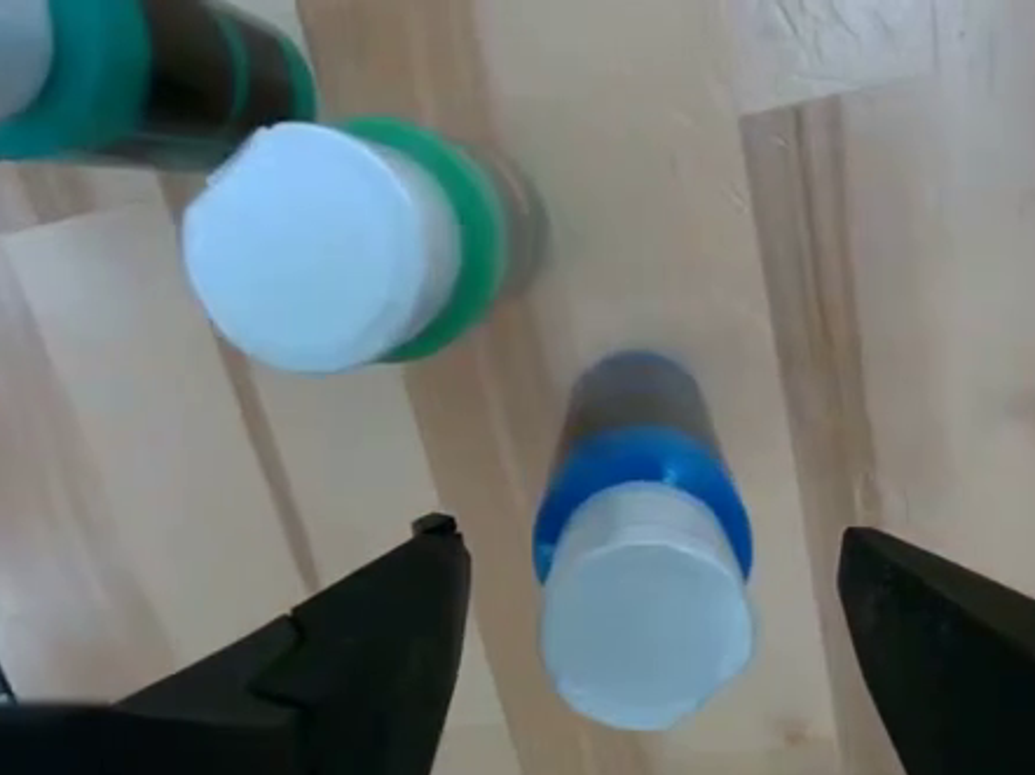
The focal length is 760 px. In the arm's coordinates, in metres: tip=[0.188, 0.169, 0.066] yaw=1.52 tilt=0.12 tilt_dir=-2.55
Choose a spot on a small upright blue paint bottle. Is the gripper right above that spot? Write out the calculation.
Small upright blue paint bottle: pixel (640, 563)
Going straight down, the gripper lands at: (660, 553)
Offset right in the image ≈ -0.002 m
Offset up in the image ≈ 0.008 m
Image right, in the arm's axes = (cos(yaw), sin(yaw)) = (cos(1.52), sin(1.52)) = (0.051, 0.999)
Image up, in the arm's axes = (-sin(yaw), cos(yaw)) = (-0.999, 0.051)
Move = offset right * image right + offset up * image up = -0.002 * (0.051, 0.999) + 0.008 * (-0.999, 0.051) = (-0.008, -0.002) m
Goal = tip + move = (0.188, 0.169) + (-0.008, -0.002) = (0.180, 0.167) m
Length of the move = sqrt((-0.008)^2 + (-0.002)^2) = 0.008 m
Lined up (within 0.02 m)? 0.008 < 0.02, so yes
